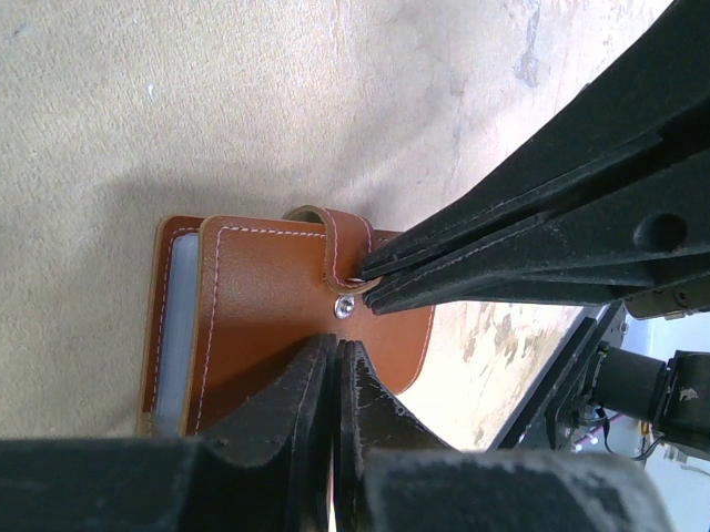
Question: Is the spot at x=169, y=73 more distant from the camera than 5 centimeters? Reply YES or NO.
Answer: YES

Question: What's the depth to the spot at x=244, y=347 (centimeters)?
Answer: 12.8 centimeters.

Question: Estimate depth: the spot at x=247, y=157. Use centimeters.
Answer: The spot at x=247, y=157 sits about 14.9 centimeters away.

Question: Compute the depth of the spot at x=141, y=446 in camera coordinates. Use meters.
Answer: Estimated at 0.034 meters.

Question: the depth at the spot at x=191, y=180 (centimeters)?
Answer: About 13.7 centimeters from the camera.

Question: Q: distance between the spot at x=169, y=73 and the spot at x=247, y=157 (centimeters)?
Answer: Close to 3.3 centimeters.

